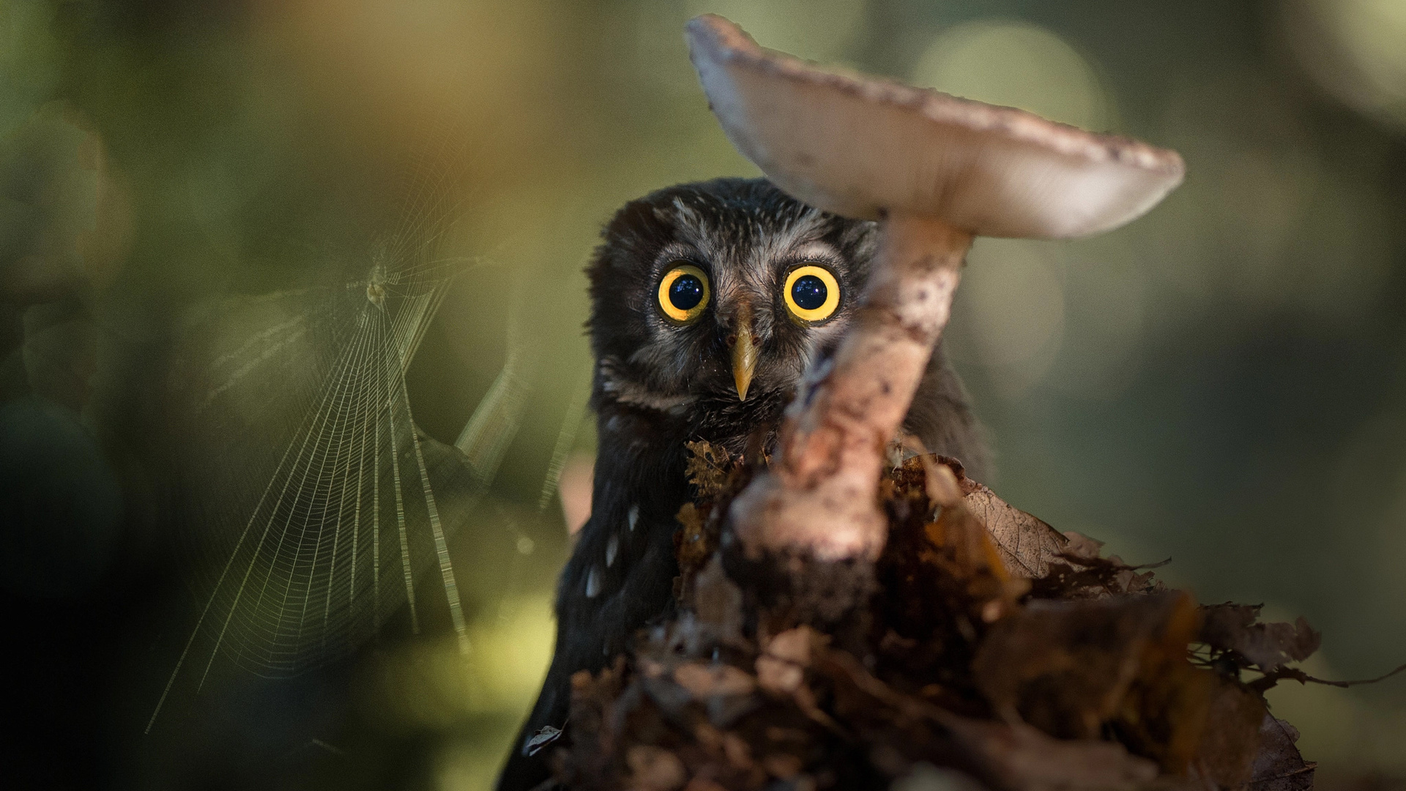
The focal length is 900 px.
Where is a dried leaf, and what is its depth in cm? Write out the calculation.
Pixel: (1079, 658)
Opposite edges: (983, 691), (1194, 615)
Size in pixels = √((1194 - 983)² + (691 - 615)²) = 224 px
Real size ≈ 6.0 cm
Depth = focal length × real size / size in pixels = 900 × 6.0 / 224 = 24.1 cm
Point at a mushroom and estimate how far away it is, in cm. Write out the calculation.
Pixel: (918, 251)
Opposite edges: (800, 555), (944, 94)
Size in pixels = √((944 - 800)² + (555 - 94)²) = 483 px
Real size ≈ 14.0 cm
Depth = focal length × real size / size in pixels = 900 × 14.0 / 483 = 26.1 cm
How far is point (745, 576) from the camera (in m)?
0.272
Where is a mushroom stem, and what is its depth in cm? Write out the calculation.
Pixel: (858, 406)
Opposite edges: (788, 552), (939, 220)
Size in pixels = √((939 - 788)² + (552 - 220)²) = 365 px
Real size ≈ 11.1 cm
Depth = focal length × real size / size in pixels = 900 × 11.1 / 365 = 27.4 cm
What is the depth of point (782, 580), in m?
0.266
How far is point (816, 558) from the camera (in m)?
0.264
